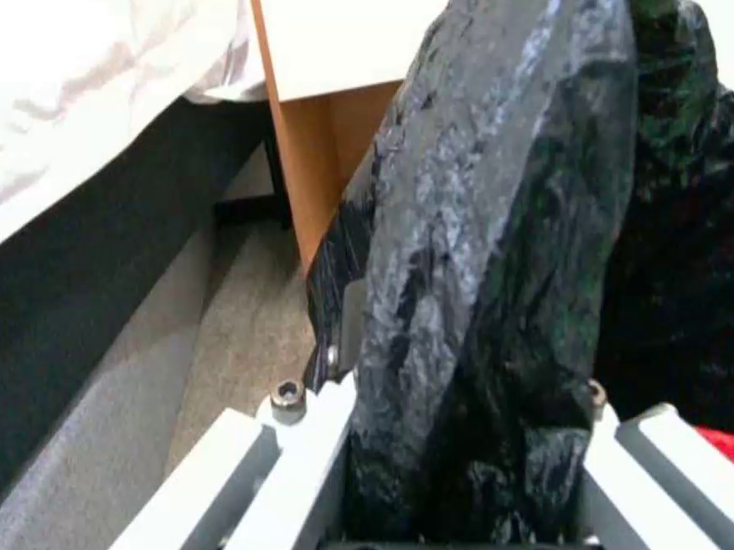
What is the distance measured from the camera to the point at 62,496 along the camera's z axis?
1.027ft

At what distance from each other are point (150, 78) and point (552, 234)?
0.365 meters

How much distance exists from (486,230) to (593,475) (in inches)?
1.54

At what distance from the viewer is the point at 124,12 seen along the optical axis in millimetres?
301

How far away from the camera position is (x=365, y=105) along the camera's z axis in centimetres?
85.2

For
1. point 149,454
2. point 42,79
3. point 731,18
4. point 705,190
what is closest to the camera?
point 705,190

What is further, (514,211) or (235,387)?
(235,387)

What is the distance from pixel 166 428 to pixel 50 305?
0.250 metres

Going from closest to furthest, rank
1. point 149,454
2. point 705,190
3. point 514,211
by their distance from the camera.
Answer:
point 514,211 → point 705,190 → point 149,454

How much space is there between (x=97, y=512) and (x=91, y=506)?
10mm

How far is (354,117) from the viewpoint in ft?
2.827

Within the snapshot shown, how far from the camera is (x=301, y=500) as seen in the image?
2.69 inches

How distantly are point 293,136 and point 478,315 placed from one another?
0.569 meters

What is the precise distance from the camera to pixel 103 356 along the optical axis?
382 millimetres

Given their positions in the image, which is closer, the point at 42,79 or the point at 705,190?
the point at 705,190

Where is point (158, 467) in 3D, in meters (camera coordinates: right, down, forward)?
(-0.246, 0.171, 0.482)

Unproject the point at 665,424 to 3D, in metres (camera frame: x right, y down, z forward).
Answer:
(0.058, 0.022, 0.078)

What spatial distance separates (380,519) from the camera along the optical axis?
0.078 m

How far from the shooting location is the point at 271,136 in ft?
2.901

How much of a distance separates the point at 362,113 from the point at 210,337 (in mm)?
452

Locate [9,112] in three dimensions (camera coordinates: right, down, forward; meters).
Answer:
(-0.205, -0.070, 0.233)

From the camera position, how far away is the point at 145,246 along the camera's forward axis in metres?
0.422

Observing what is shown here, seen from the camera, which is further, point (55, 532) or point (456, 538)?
point (55, 532)
